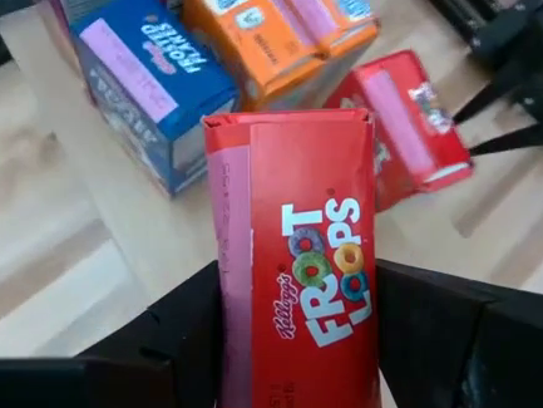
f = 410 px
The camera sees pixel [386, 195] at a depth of 9 inches.
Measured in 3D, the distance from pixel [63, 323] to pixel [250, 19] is 13 inches.
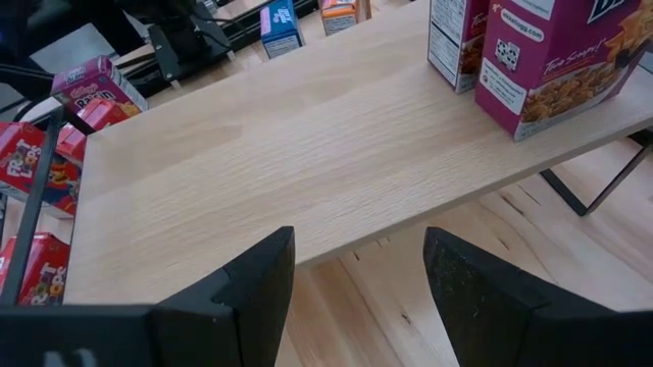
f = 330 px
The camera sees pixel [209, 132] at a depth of 10 inches.
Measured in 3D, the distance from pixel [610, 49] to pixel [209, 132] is 10 inches.
